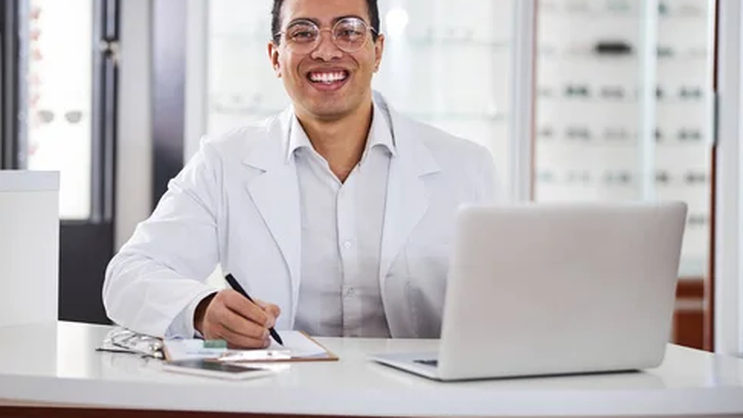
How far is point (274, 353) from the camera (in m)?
1.819
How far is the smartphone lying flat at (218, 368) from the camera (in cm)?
168.3
